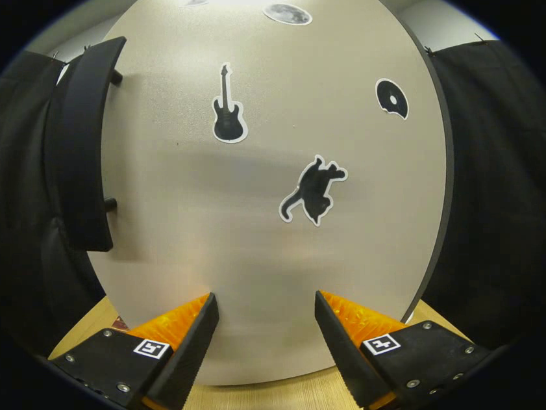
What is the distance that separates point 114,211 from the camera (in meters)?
0.12

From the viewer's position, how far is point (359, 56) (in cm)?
12.7

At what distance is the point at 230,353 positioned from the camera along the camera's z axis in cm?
17.5

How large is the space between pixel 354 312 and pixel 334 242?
6.9 cm

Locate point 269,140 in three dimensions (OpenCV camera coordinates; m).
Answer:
(-0.002, -0.049, 0.132)

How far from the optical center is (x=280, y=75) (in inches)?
4.75

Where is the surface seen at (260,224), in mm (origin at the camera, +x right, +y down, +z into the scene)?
(-9, 16, 147)

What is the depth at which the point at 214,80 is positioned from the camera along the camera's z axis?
110 mm

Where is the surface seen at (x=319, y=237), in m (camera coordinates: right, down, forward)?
(0.038, 0.030, 0.162)

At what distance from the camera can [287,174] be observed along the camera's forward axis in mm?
142

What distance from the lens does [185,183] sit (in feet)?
0.41

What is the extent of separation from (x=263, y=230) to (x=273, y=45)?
162mm

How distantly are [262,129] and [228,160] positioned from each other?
0.03 meters

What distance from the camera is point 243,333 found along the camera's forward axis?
171mm

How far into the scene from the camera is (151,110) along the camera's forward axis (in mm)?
106

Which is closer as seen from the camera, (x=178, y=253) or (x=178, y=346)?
(x=178, y=346)

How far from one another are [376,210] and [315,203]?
6.3cm

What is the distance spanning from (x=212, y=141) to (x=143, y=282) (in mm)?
143

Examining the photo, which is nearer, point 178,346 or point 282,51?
point 178,346

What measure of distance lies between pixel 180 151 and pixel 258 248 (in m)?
0.10
